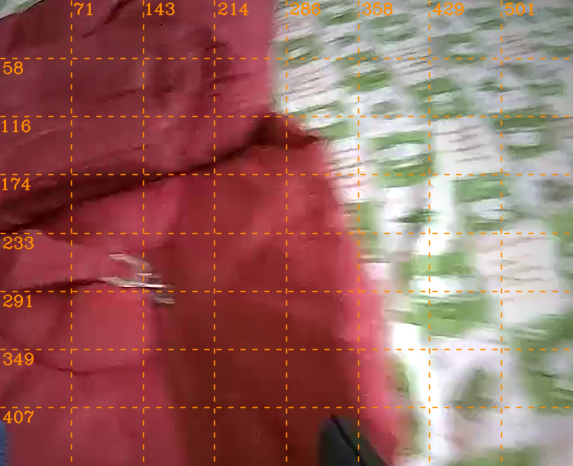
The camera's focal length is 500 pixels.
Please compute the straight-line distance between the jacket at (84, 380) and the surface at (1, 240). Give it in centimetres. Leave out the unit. 15
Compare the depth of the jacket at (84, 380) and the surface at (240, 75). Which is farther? surface at (240, 75)
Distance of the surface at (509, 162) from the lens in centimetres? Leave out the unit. 27
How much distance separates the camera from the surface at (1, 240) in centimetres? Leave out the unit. 29
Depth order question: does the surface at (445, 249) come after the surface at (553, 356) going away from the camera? yep
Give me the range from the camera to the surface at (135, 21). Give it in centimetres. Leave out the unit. 36
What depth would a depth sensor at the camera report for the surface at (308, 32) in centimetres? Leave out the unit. 40
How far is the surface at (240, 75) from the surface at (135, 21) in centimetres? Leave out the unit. 11
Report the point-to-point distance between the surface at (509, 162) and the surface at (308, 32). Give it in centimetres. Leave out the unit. 21
